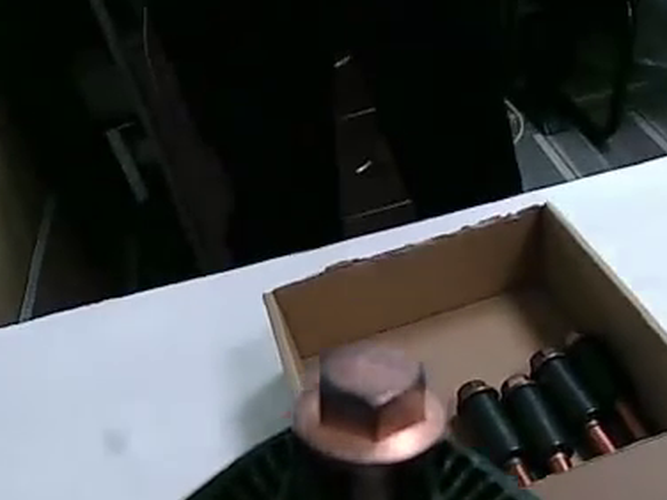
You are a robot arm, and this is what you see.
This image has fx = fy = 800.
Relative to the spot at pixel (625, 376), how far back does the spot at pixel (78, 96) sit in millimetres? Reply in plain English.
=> The spot at pixel (78, 96) is 1598 mm farther back.
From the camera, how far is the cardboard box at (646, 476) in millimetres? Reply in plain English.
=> Looks like 296 mm.
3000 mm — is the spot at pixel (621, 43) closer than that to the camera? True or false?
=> True.
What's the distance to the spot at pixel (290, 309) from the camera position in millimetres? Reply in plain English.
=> 410 mm.
